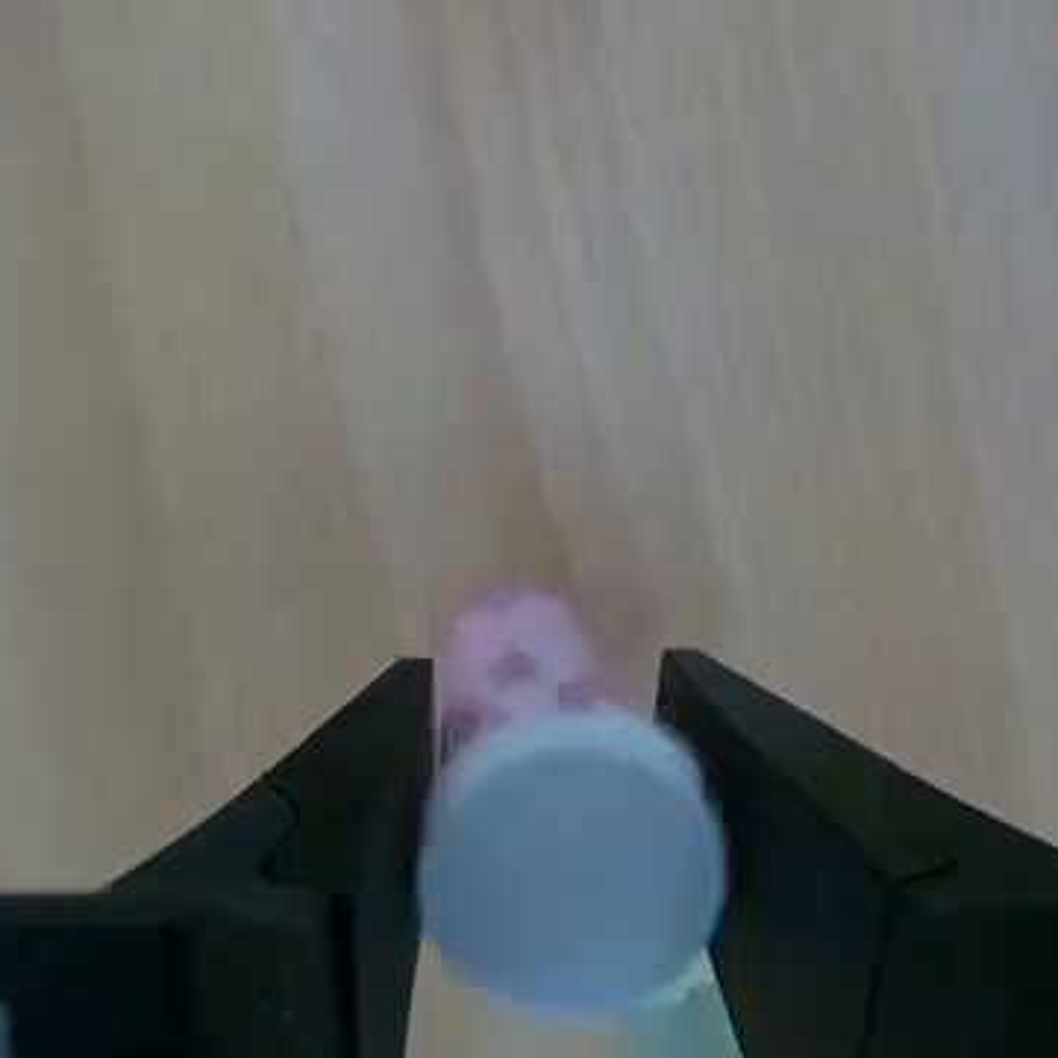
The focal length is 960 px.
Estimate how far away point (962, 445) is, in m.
0.135
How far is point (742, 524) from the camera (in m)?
0.135
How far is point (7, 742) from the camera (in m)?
0.135
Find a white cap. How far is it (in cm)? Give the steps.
Location: (568, 880)
Edge pixels: (418, 882), (722, 850)
Apparent size = sqrt((722 - 418)^2 + (882 - 850)^2) = 306 px
Physical size: about 2.4 cm
Distance = focal length * physical size / apparent size = 960 * 2.4 / 306 = 7.5 cm
